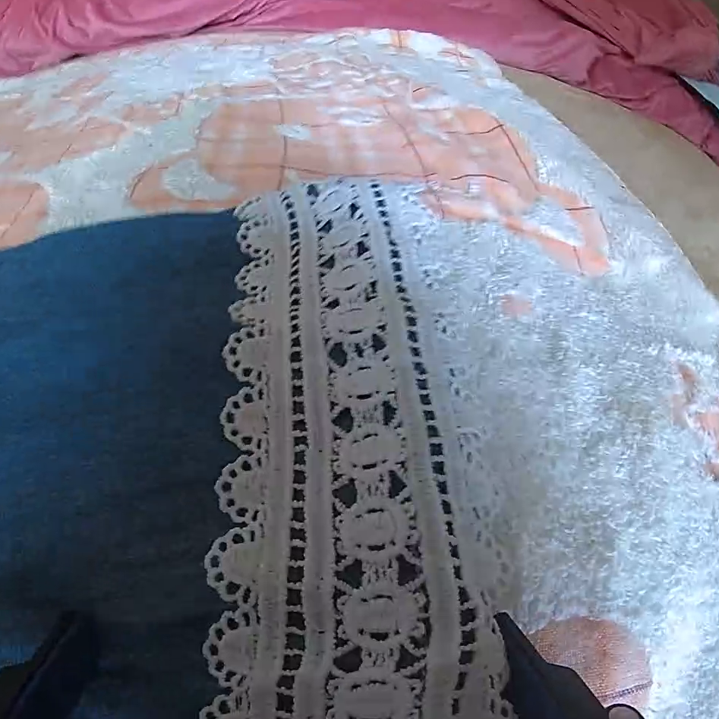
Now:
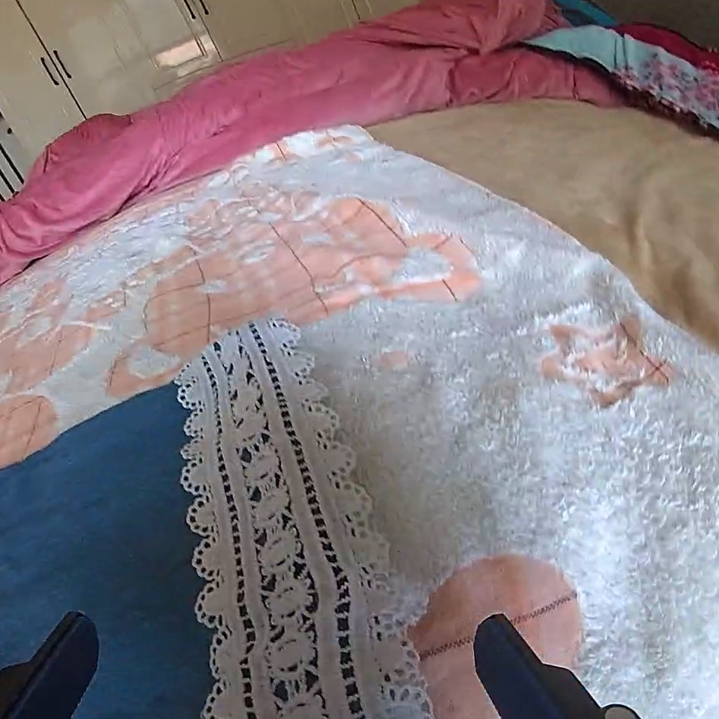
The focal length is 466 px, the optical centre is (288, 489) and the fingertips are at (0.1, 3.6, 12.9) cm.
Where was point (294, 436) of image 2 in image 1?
[419, 359]
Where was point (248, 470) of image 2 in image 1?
[338, 377]
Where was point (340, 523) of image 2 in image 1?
[466, 517]
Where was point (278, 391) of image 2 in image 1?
[399, 284]
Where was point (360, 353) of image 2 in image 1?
[482, 281]
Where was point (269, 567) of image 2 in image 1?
[353, 546]
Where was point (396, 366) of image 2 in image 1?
[522, 317]
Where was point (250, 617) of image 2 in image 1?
[303, 611]
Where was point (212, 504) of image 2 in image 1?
[266, 404]
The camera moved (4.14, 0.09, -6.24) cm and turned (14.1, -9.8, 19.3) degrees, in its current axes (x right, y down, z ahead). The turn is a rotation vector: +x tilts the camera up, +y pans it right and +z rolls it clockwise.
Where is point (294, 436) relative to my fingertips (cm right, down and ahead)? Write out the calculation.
Match in image 1: (419, 359)
Lens distortion: small
Corrected for the turn = (419, 359) rotated by (-14.1, 9.8, -19.3) degrees = (467, 422)
Shift in x = 467 - 294 = 173 px
Pixels from centre = 467 - 288 = 179 px
Depth = (focal length * move right - pixels from centre * move ahead) / shift = (466 * 4.14 - 179 * (-6.24)) / 173 = (1929.24 - (-1116.96)) / 173 = 3046.2 / 173 = 17.6 cm
Right of the camera = (x - centre x) * depth / focal length = (294 - 288) * 17.6 / 466 = 0.2 cm
Down from the camera = (y - centre y) * depth / focal length = (436 - 489) * 17.6 / 466 = -2.0 cm
From the fingertips = (right, down, depth) - fingertips = (0.2, -2.0, 17.6) - (0.1, 3.6, 12.9) = (0.1, -5.6, 4.7) cm
Between the fingers? no
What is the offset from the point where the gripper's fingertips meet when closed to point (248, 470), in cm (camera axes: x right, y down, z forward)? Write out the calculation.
Match in image 1: (338, 377)
Lens distortion: small
Corrected for the turn = (338, 377) rotated by (-14.1, 9.8, -19.3) degrees = (396, 467)
Shift in x = 396 - 248 = 148 px
Pixels from centre = 396 - 288 = 108 px
Depth = (focal length * move right - pixels from centre * move ahead) / shift = (466 * 4.14 - 108 * (-6.24)) / 148 = (1929.24 - (-673.92)) / 148 = 2603.16 / 148 = 17.6 cm
Right of the camera = (x - centre x) * depth / focal length = (248 - 288) * 17.6 / 466 = -1.5 cm
Down from the camera = (y - centre y) * depth / focal length = (470 - 489) * 17.6 / 466 = -0.7 cm
From the fingertips = (right, down, depth) - fingertips = (-1.5, -0.7, 17.6) - (0.1, 3.6, 12.9) = (-1.6, -4.3, 4.7) cm
Between the fingers? no
